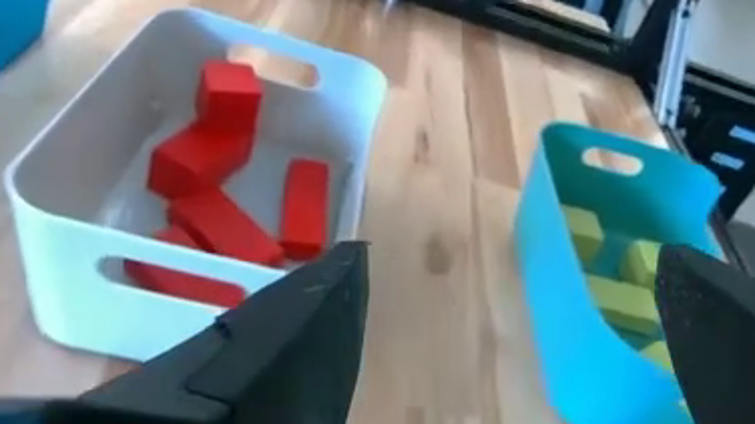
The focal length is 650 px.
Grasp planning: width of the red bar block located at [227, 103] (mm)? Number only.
33

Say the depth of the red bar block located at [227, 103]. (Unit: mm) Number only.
366

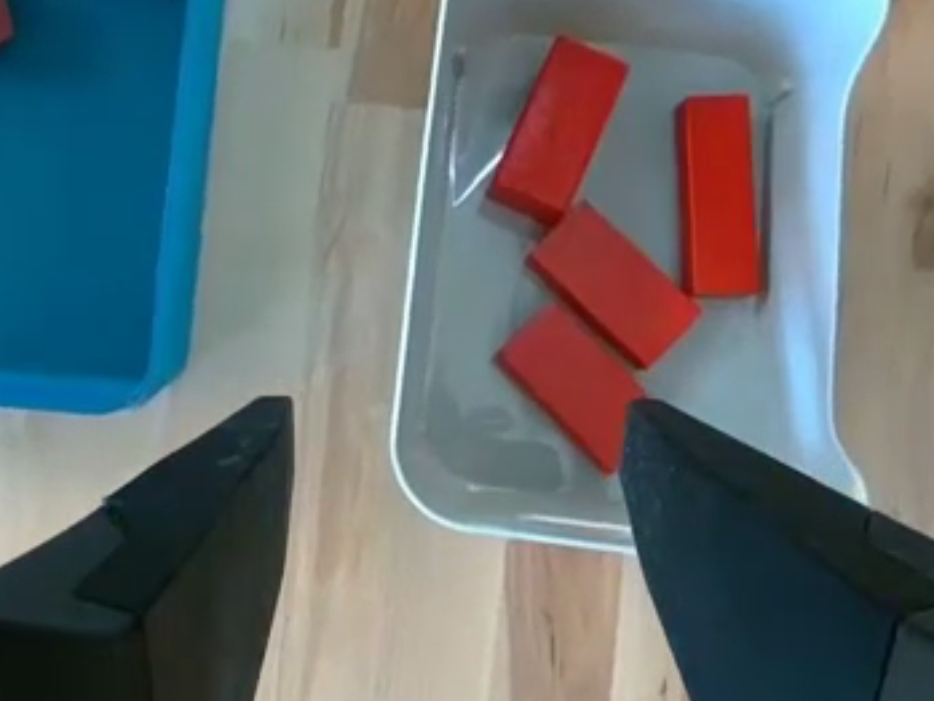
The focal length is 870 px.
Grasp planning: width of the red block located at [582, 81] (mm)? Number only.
30

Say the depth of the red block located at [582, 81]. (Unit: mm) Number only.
312

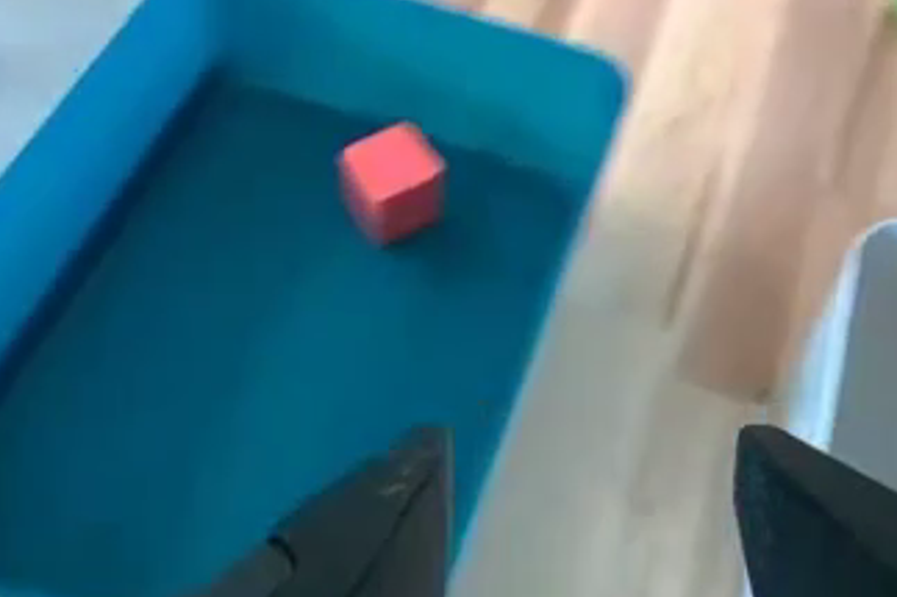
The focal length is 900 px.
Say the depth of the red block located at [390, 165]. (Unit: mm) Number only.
353

